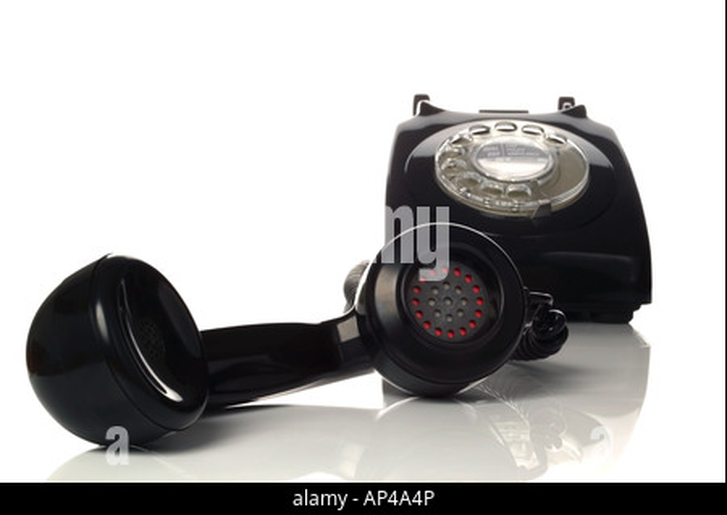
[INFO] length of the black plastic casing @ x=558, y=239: 20 cm
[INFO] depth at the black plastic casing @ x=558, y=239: 123 cm
